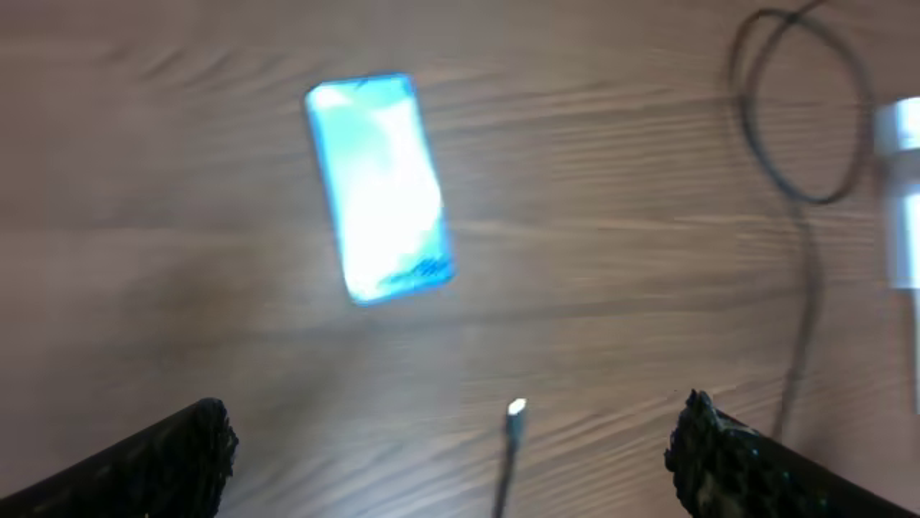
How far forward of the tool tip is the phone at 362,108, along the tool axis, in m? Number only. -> 0.277
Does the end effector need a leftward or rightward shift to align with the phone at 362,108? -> left
